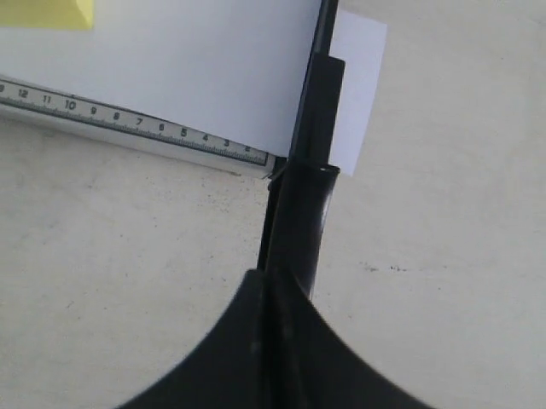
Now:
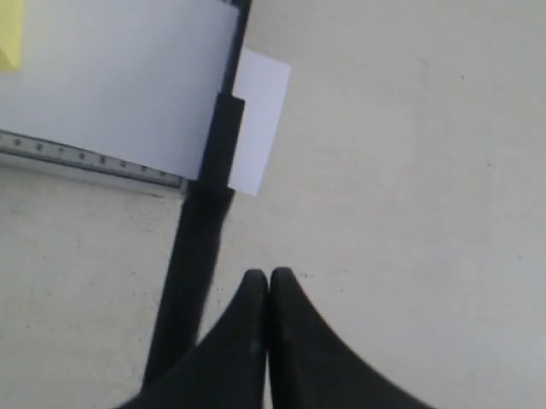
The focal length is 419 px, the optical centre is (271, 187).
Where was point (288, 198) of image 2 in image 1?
[382, 178]
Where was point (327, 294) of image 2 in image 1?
[425, 290]
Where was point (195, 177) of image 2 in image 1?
[287, 152]
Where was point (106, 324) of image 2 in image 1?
[183, 310]
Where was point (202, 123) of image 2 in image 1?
[292, 90]
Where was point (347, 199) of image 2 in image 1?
[452, 181]
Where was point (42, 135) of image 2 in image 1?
[118, 103]
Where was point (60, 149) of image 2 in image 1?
[138, 119]
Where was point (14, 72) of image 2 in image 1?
[89, 32]
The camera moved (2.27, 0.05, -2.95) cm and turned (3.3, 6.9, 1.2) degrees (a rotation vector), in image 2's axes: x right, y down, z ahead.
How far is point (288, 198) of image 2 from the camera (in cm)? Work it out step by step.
Same point in image 1: (382, 178)
Lens distortion: small
Without the rotation = (382, 178) rotated by (-3.3, -6.9, -1.2) degrees = (329, 200)
Parallax in x = 329 - 288 = 41 px
Pixels from centre = 329 - 271 = 58 px
Depth = (focal length * move right - pixels from centre * move ahead) / parallax = (419 * 2.27 - 58 * (-2.95)) / 41 = (951.13 - (-171.1)) / 41 = 1122.23 / 41 = 27.4 cm
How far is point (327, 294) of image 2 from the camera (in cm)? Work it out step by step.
Same point in image 1: (425, 290)
Lens distortion: small
Without the rotation = (425, 290) rotated by (-3.3, -6.9, -1.2) degrees = (374, 309)
Parallax in x = 374 - 327 = 47 px
Pixels from centre = 374 - 271 = 103 px
Depth = (focal length * move right - pixels from centre * move ahead) / parallax = (419 * 2.27 - 103 * (-2.95)) / 47 = (951.13 - (-303.85)) / 47 = 1254.98 / 47 = 26.7 cm
